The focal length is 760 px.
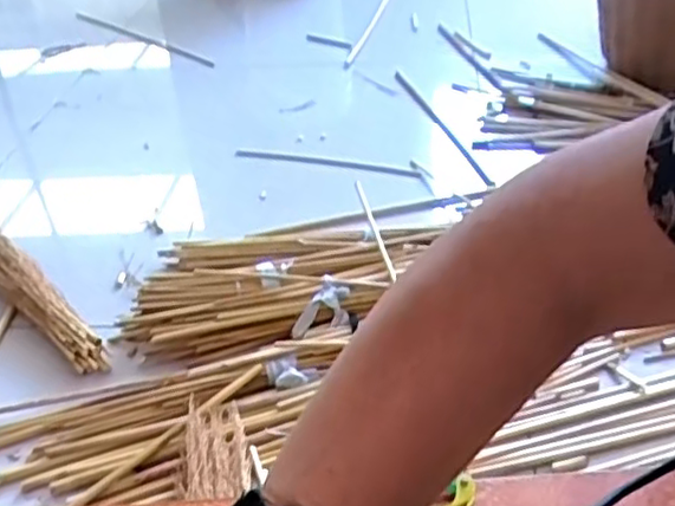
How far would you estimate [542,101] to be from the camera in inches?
65.54

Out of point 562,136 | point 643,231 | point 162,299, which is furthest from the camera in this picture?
point 562,136

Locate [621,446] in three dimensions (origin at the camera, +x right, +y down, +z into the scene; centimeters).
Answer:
(28.1, 19.1, 75.1)

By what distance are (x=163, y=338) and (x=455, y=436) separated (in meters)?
0.64

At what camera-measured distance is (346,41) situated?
6.670ft

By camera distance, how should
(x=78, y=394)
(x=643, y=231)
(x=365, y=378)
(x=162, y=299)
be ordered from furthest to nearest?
(x=162, y=299), (x=78, y=394), (x=365, y=378), (x=643, y=231)

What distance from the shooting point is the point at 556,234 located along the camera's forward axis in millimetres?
281

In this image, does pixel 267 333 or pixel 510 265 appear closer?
pixel 510 265

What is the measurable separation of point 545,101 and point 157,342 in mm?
1127

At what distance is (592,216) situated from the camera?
27.7 centimetres

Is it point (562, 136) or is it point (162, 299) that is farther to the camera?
point (562, 136)

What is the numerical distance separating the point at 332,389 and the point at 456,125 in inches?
55.20

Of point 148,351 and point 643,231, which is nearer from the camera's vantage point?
point 643,231

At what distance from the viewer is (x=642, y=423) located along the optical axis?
756 mm

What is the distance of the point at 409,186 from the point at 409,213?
149 millimetres

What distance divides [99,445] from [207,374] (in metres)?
0.13

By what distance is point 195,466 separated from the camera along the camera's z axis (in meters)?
0.69

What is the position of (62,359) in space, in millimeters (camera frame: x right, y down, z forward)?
(-317, 123, 893)

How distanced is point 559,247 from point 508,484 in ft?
0.67

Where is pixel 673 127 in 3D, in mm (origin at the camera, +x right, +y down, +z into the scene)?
(119, -44, 265)

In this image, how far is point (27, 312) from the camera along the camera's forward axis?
3.055ft

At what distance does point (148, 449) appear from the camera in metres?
0.76

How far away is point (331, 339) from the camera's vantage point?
0.87 meters
